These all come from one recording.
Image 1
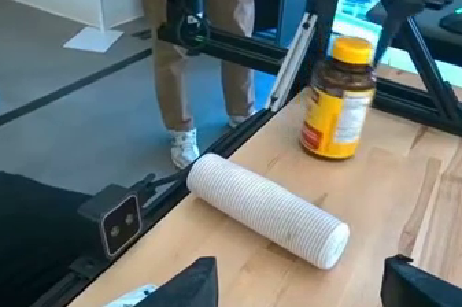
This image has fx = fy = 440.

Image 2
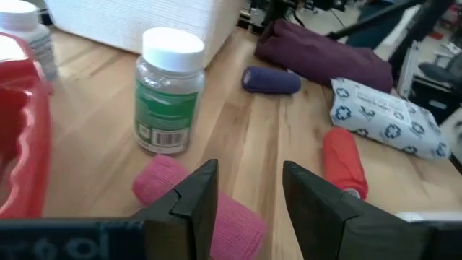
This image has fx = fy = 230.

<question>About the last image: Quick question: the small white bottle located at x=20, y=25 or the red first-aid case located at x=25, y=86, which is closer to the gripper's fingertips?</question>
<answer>red first-aid case</answer>
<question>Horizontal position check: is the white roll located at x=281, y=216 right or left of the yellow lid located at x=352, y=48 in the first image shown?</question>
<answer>left</answer>
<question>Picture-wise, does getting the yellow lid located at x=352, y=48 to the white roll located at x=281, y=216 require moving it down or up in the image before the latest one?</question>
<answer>down</answer>
